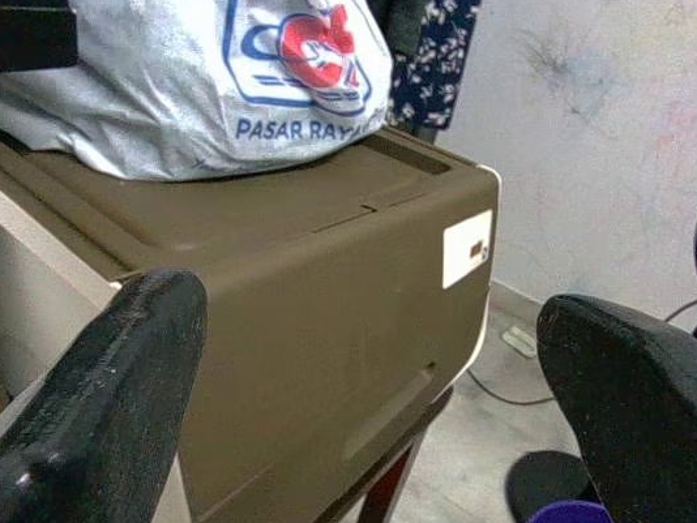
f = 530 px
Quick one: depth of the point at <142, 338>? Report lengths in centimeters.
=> about 7.1 cm
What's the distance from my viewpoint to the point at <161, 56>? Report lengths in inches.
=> about 13.2 in
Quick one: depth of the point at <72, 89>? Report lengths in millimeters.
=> about 351 mm
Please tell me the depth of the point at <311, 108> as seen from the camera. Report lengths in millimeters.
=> about 428 mm
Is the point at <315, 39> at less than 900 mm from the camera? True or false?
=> true
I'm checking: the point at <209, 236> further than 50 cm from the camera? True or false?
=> false
